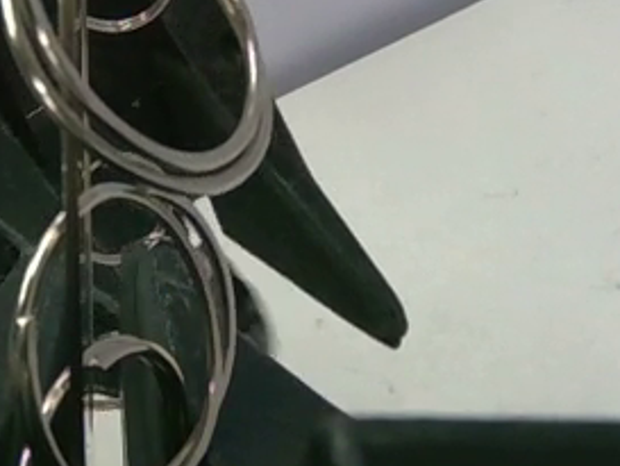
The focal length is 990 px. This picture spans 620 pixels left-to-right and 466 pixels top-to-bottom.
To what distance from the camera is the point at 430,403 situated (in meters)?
0.614

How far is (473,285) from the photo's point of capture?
0.656 metres

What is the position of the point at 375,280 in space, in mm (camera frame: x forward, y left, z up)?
(240, -14, -11)

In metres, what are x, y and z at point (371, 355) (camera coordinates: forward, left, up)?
(0.645, -0.035, -0.075)

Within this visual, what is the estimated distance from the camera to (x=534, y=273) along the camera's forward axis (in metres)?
0.646

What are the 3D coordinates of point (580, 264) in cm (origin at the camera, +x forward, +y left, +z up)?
(63.9, -15.9, -1.7)

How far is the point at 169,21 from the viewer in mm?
243

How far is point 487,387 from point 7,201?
1.414ft

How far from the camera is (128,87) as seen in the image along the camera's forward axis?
25.5 cm

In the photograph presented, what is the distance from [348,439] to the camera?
1.46 inches

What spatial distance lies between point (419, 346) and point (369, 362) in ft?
0.106

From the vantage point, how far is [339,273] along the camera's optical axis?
24.1 cm

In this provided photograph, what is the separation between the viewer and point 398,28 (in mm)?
834

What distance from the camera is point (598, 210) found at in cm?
66.0
